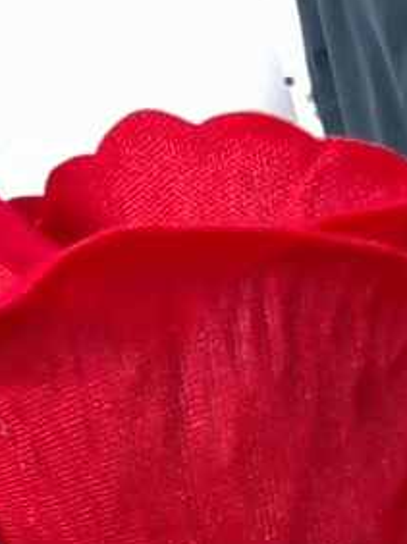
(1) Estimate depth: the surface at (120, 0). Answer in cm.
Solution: 265.3
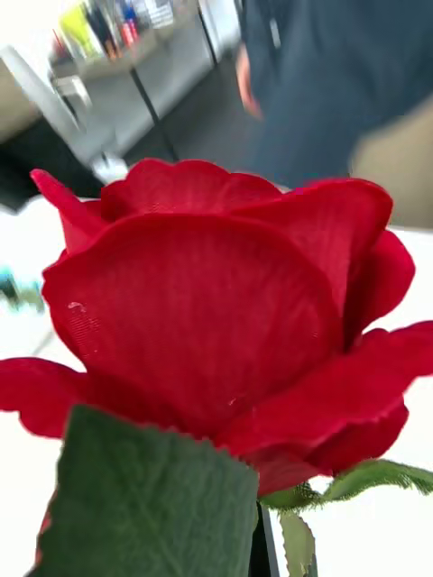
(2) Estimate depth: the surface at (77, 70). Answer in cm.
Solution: 190.5
